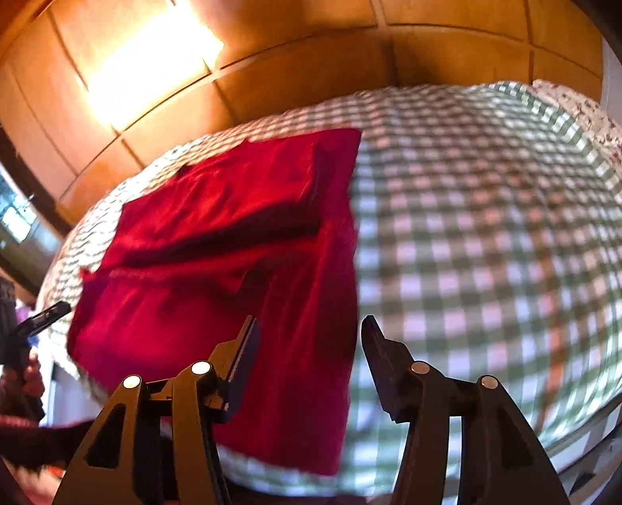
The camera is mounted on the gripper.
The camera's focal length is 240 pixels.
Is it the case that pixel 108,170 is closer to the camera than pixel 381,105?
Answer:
no
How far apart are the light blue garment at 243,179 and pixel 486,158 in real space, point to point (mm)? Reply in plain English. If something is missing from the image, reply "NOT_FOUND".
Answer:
NOT_FOUND
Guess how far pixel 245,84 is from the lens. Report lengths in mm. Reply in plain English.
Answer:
It's about 455 millimetres away.
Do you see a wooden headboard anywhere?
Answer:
yes
